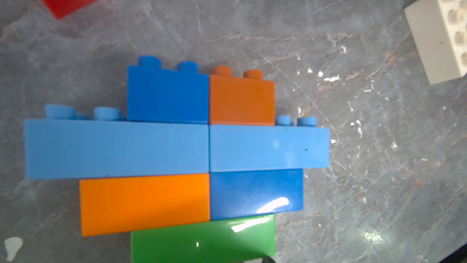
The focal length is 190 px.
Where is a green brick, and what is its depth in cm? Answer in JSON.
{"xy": [183, 249], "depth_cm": 7.9}
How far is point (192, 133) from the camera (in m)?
0.079
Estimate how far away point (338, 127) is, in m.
0.140
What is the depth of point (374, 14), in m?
0.147
